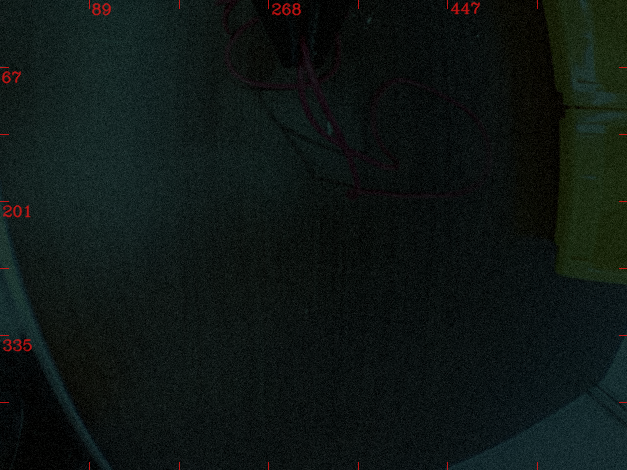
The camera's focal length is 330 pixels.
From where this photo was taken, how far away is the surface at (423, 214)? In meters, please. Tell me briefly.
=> The surface at (423, 214) sits about 0.184 m away.
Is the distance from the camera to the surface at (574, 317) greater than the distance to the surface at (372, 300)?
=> yes
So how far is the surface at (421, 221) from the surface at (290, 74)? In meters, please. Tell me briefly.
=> Straight line: 0.110 m.
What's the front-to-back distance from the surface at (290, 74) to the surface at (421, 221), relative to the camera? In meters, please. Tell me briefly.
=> Estimated 0.038 m.
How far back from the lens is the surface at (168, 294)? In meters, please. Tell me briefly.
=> It's 0.167 m away.
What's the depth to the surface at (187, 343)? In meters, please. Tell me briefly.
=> The surface at (187, 343) sits about 0.178 m away.
